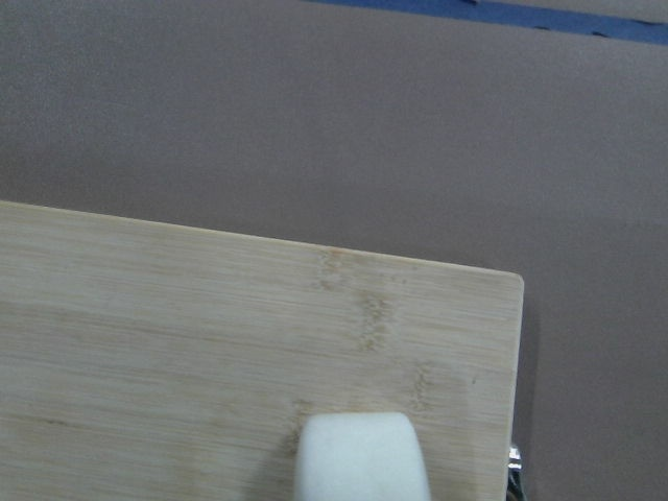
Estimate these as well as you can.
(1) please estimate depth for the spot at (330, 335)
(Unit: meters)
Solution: About 0.168 m
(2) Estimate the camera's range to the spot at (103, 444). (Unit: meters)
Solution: About 0.163 m
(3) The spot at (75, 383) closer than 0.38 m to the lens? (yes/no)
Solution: Yes
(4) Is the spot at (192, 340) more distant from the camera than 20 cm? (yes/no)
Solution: No
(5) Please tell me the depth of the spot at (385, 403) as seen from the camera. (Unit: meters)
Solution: About 0.165 m
